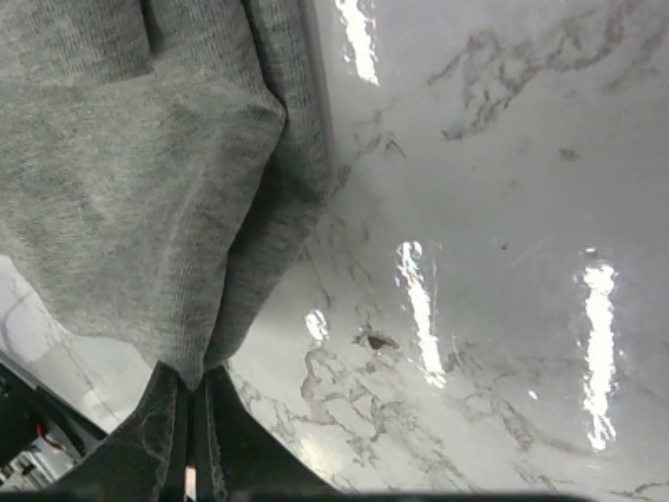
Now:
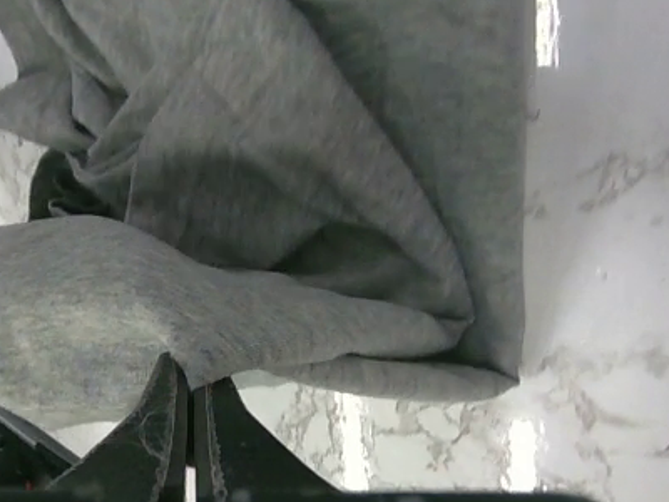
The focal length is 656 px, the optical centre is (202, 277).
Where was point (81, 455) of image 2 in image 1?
[70, 402]
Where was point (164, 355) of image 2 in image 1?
moved
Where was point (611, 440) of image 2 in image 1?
[558, 468]
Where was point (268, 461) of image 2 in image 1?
on the gripper
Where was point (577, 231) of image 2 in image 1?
[450, 175]
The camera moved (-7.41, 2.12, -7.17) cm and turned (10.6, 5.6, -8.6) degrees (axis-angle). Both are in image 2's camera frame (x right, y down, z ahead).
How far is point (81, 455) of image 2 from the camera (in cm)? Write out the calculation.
In image 1: (70, 402)
Lens distortion: small
With the camera's turn undone = (70, 402) rotated by (-10.6, -5.6, 8.6) degrees = (-36, 510)
Parallax in x = -36 - 81 = -117 px
Pixels from centre = -36 - 202 = -238 px
Depth = (focal length × move right - pixels from centre × move ahead) / parallax = (656 × (-7.41) - (-238) × (-7.17)) / (-117) = (-4860.96 - 1706.46) / (-117) = -6567.42 / (-117) = 56.1 cm
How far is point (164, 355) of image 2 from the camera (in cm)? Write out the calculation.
In image 1: it moved, so can't triangulate
Depth ≈ 14.2 cm
